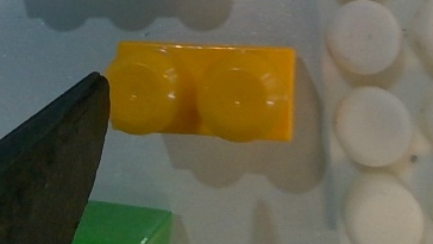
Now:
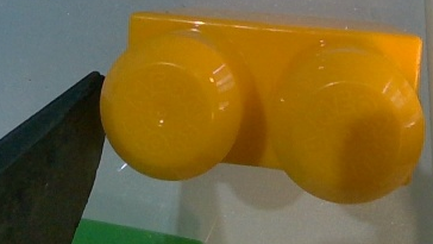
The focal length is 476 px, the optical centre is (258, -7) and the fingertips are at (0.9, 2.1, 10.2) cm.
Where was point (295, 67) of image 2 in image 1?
[214, 67]
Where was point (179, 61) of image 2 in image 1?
[145, 62]
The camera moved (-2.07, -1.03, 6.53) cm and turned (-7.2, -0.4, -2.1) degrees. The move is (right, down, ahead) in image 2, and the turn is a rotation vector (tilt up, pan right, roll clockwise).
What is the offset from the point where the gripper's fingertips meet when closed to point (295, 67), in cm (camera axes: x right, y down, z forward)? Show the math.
Same point in image 1: (214, 67)
Lens distortion: small
Without the rotation = (214, 67) rotated by (7.2, 0.4, 2.1) degrees = (216, 5)
Disparity in x = 216 - 295 = -79 px
Pixels from centre = 216 - 258 = -42 px
Depth = (focal length * move right - pixels from centre * move ahead) / disparity = (476 * (-2.07) - (-42) * 6.53) / (-79) = (-985.32 - (-274.26)) / (-79) = -711.06 / (-79) = 9.0 cm
Right of the camera = (x - centre x) * depth / focal length = (295 - 258) * 9.0 / 476 = 0.7 cm
Down from the camera = (y - centre y) * depth / focal length = (67 - (-7)) * 9.0 / 476 = 1.4 cm
Offset = (right, down, depth) - fingertips = (0.7, 1.4, 9.0) - (0.9, 2.1, 10.2) = (-0.2, -0.7, -1.2) cm
Between the fingers? maybe
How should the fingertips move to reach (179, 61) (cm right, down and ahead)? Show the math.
Same point in image 1: (145, 62)
Lens distortion: small
Without the rotation = (145, 62) rotated by (7.2, 0.4, 2.1) degrees = (148, -2)
Disparity in y = -2 - 61 = -63 px
Pixels from centre = -2 - (-7) = 5 px
Depth = (focal length * move down - pixels from centre * move ahead) / disparity = (476 * (-1.03) - 5 * 6.53) / (-63) = (-490.28 - 32.65) / (-63) = -522.93 / (-63) = 8.3 cm
Right of the camera = (x - centre x) * depth / focal length = (179 - 258) * 8.3 / 476 = -1.4 cm
Down from the camera = (y - centre y) * depth / focal length = (61 - (-7)) * 8.3 / 476 = 1.2 cm
Offset = (right, down, depth) - fingertips = (-1.4, 1.2, 8.3) - (0.9, 2.1, 10.2) = (-2.3, -0.9, -1.9) cm
Between the fingers? maybe
